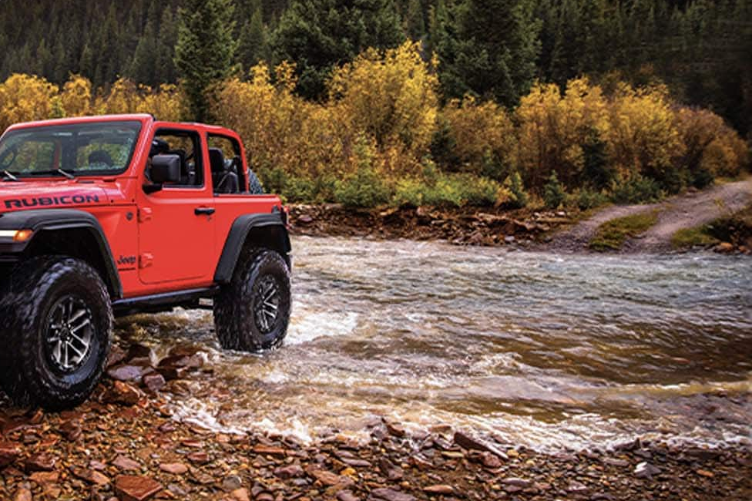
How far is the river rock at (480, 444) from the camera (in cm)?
504.7
